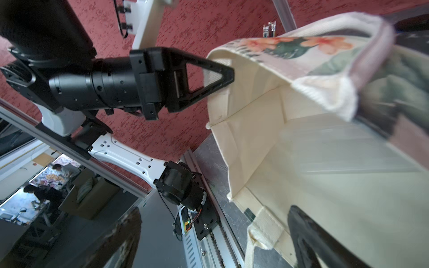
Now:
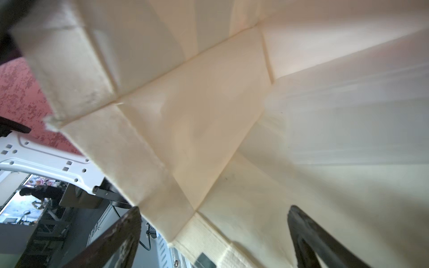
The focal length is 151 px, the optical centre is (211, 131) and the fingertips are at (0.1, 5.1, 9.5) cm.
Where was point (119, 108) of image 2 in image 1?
[226, 123]
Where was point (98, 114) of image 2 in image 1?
[220, 124]
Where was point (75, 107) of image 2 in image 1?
[215, 120]
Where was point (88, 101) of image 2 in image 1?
[219, 118]
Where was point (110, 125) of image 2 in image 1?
[224, 129]
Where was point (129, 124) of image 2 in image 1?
[229, 130]
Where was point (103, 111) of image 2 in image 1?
[222, 123]
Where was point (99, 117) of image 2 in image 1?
[221, 125]
